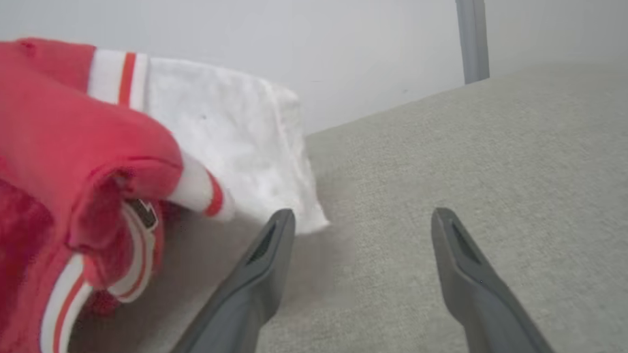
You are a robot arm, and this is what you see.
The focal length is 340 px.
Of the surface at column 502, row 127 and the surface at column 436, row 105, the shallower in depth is the surface at column 502, row 127.
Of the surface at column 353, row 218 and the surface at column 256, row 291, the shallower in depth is the surface at column 256, row 291.
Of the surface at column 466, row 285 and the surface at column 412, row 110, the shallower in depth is the surface at column 466, row 285.
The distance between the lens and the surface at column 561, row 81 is 12.4 inches.
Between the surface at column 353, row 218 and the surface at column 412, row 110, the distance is 7.1 inches.
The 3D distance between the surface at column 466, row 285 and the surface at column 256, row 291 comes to 1.9 inches.
